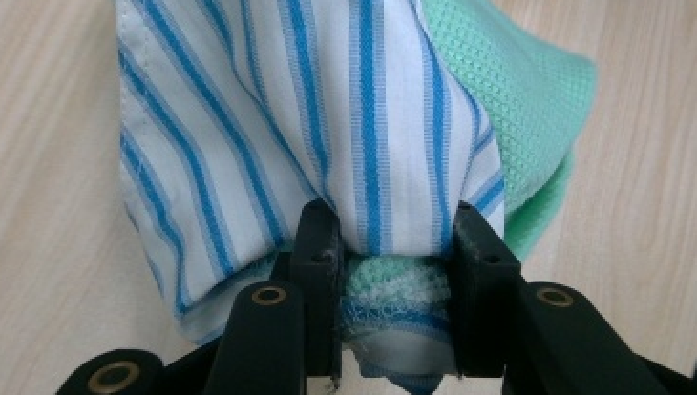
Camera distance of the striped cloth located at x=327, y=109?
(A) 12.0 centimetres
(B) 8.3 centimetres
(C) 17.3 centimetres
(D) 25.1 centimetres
B
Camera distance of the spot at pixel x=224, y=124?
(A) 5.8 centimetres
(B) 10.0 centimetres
B
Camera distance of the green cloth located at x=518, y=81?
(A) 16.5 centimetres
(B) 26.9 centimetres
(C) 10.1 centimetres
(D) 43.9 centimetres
C
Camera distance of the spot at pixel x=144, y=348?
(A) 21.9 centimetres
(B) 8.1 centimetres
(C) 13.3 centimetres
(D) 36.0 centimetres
C
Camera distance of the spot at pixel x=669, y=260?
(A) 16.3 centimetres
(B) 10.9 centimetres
A
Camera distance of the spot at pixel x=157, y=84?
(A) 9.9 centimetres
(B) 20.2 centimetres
A
